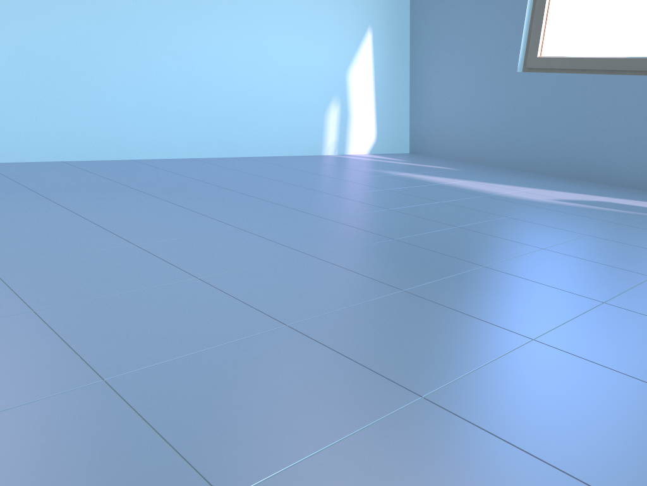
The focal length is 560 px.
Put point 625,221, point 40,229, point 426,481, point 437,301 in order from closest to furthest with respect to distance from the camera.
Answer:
point 426,481, point 437,301, point 40,229, point 625,221

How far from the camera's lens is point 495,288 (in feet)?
4.95

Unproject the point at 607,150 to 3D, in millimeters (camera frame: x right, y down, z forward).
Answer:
(1908, -622, 3764)

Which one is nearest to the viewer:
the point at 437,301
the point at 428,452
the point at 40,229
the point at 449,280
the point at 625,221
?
the point at 428,452

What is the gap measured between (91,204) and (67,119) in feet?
3.92

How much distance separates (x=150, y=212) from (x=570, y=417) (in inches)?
63.7

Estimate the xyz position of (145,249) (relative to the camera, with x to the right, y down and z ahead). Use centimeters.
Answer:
(-52, 2, 162)

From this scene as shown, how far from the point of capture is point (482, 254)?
183 centimetres

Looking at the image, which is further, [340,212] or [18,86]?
[18,86]

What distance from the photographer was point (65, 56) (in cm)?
299

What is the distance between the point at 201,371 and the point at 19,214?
130cm

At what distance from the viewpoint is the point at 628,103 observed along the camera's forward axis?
3632 mm

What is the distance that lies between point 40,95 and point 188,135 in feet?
2.89

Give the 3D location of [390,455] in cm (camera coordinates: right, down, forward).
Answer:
(9, 29, 78)

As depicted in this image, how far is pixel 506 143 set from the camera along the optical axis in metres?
4.29

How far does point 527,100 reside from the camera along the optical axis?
13.5ft

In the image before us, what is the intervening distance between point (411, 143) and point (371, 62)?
82cm

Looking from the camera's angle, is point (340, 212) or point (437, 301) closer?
point (437, 301)

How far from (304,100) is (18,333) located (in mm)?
3291

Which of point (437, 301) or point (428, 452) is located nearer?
point (428, 452)

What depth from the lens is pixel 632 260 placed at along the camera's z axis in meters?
1.90

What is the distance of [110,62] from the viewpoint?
315 cm

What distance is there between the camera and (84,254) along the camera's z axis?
1.54 meters
